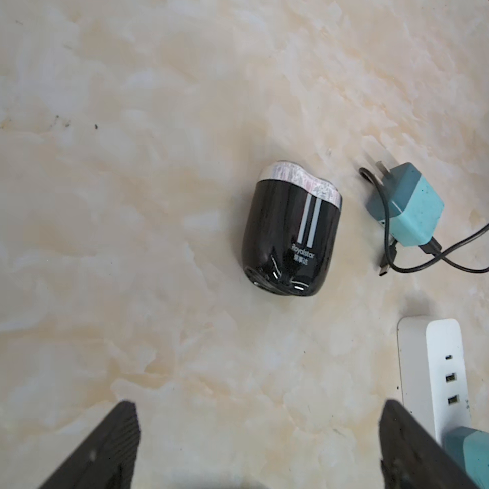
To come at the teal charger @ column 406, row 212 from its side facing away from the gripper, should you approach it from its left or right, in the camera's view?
right
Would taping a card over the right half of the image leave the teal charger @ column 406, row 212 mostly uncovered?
no
